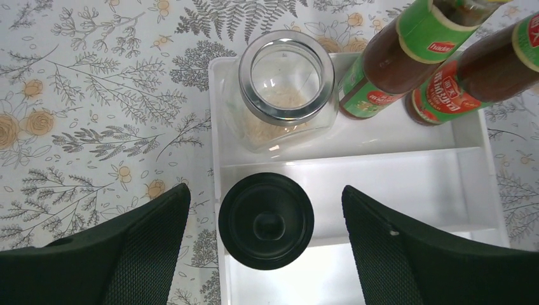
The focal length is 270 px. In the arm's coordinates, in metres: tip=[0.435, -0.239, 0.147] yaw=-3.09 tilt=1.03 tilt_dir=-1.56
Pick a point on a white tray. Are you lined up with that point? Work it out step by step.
White tray: at (421, 168)
Spot straight below the gripper: (264, 191)
Error right in the image ≈ 0.177 m
Error up in the image ≈ 0.030 m
Image right, in the arm's axes = (cos(yaw), sin(yaw)) = (cos(-3.09), sin(-3.09)) = (-0.999, -0.052)
Image up, in the arm's axes = (-sin(yaw), cos(yaw)) = (0.052, -0.999)
Move = error right · image right + error up · image up = 0.177 · (-0.999, -0.052) + 0.030 · (0.052, -0.999) = (-0.175, -0.039) m
New position = tip + move = (0.435, -0.239) + (-0.175, -0.039) = (0.260, -0.278) m
Distance to move = √((-0.175)² + (-0.039)²) = 0.179 m
Lined up (within 0.02 m)? 0.179 ≥ 0.02, so no
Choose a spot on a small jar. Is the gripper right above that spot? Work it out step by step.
Small jar: at (281, 91)
Spot straight below the gripper: (264, 191)
Error right in the image ≈ 0.021 m
Error up in the image ≈ 0.106 m
Image right, in the arm's axes = (cos(yaw), sin(yaw)) = (cos(-3.09), sin(-3.09)) = (-0.999, -0.052)
Image up, in the arm's axes = (-sin(yaw), cos(yaw)) = (0.052, -0.999)
Move = error right · image right + error up · image up = 0.021 · (-0.999, -0.052) + 0.106 · (0.052, -0.999) = (-0.015, -0.107) m
New position = tip + move = (0.435, -0.239) + (-0.015, -0.107) = (0.420, -0.346) m
Distance to move = √((-0.015)² + (-0.107)²) = 0.108 m
Lined up (within 0.02 m)? 0.108 ≥ 0.02, so no
